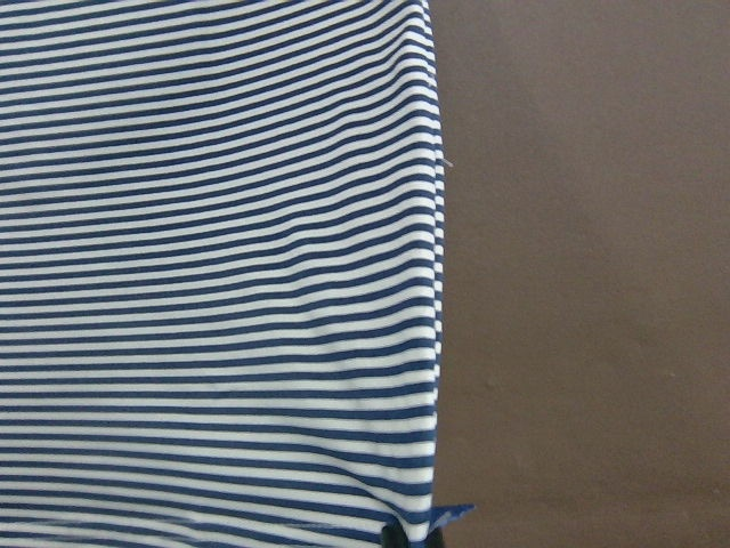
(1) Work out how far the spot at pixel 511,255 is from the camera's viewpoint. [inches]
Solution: 9.0 in
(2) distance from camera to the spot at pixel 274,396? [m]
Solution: 0.197 m
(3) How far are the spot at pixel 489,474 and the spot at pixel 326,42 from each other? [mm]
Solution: 198 mm
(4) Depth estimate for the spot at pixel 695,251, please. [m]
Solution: 0.219 m
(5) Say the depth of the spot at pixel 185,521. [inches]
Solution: 7.6 in
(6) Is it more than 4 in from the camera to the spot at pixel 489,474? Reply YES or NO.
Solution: YES
